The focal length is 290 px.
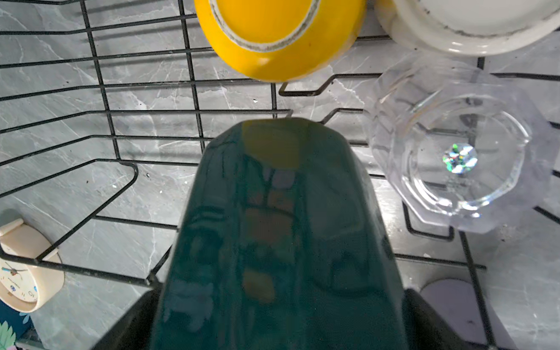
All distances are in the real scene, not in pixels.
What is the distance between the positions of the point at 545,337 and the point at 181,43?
16.47 inches

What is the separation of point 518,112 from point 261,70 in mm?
109

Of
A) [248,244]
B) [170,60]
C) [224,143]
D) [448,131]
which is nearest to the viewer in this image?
[248,244]

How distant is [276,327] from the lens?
65 millimetres

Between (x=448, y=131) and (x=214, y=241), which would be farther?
(x=448, y=131)

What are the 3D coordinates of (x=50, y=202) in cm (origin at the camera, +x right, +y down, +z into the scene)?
(-32.3, 3.4, 40.4)

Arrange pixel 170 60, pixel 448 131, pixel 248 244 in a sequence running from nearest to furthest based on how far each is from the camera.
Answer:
pixel 248 244
pixel 448 131
pixel 170 60

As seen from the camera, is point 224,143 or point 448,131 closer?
point 224,143

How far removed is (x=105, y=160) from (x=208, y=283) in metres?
0.330

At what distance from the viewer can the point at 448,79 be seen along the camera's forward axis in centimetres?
12.2

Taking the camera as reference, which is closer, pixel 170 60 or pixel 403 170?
pixel 403 170

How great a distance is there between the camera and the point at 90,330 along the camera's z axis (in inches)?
19.13

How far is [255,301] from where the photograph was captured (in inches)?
2.67

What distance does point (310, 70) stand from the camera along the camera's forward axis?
0.429 feet

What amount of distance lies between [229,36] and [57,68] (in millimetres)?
305

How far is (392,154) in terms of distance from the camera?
135 mm

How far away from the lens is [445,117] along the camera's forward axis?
0.397 ft

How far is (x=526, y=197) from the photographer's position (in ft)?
0.425

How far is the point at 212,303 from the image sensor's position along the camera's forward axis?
0.069 metres

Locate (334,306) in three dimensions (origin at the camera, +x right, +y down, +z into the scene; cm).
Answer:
(1.2, 2.8, 6.9)

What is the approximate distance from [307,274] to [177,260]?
0.034 meters

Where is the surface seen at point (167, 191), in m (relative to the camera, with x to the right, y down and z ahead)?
(-0.131, 0.016, 0.334)

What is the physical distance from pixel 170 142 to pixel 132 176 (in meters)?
0.077
